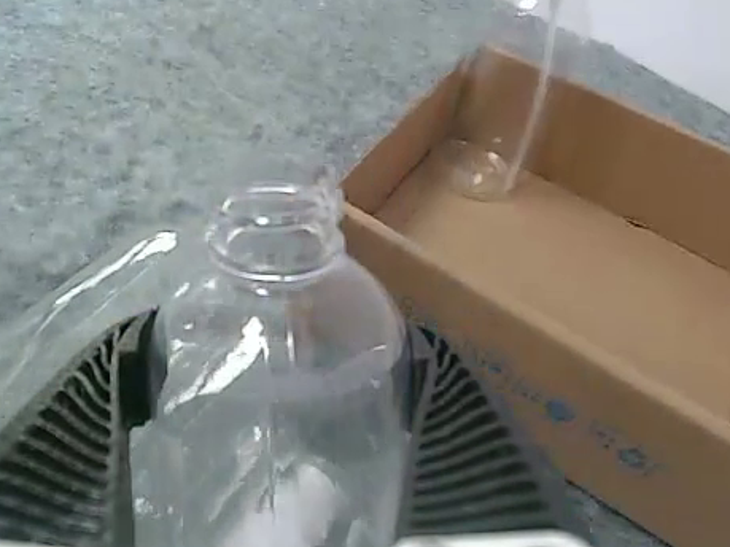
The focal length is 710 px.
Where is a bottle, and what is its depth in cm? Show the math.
Pixel: (279, 360)
Opposite edges: (155, 369), (409, 369)
Size in pixels = 409 − 155 = 254 px
Physical size ≈ 4.2 cm
Distance from the camera = focal length × physical size ÷ size in pixels = 710 × 4.2 ÷ 254 = 11.7 cm
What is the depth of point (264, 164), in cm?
32.5
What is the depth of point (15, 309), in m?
0.24
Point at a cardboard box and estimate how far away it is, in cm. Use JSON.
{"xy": [619, 296], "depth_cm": 29.8}
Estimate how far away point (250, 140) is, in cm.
33.6
